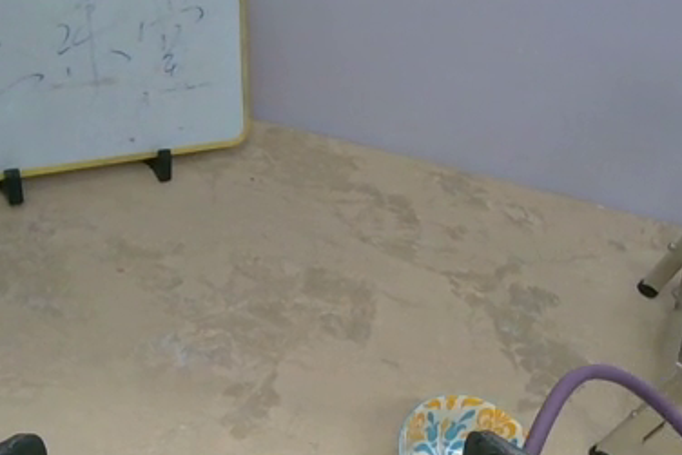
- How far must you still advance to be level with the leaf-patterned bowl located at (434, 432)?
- Close to 24 cm.
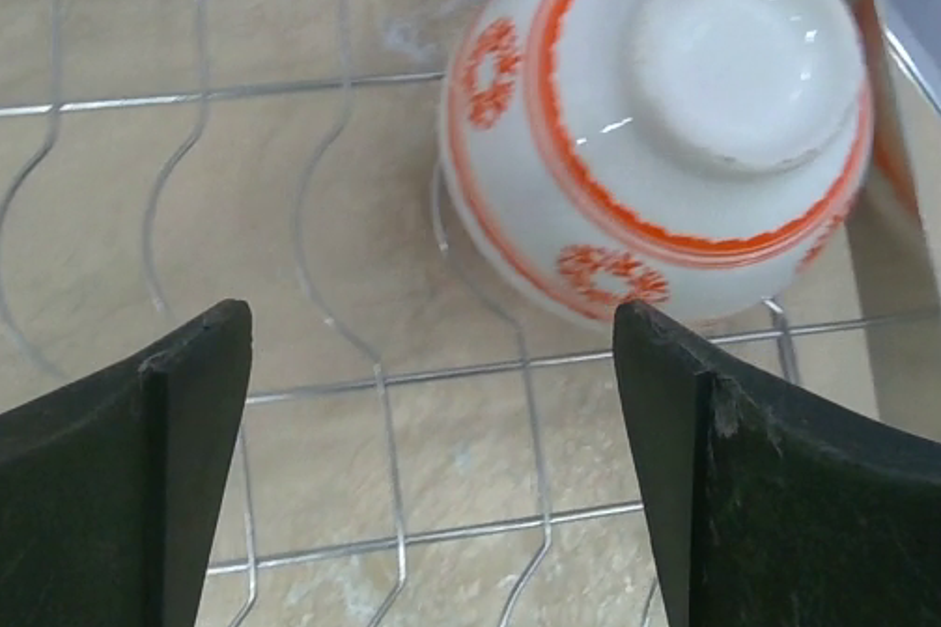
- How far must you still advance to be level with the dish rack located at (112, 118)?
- Close to 10 cm.
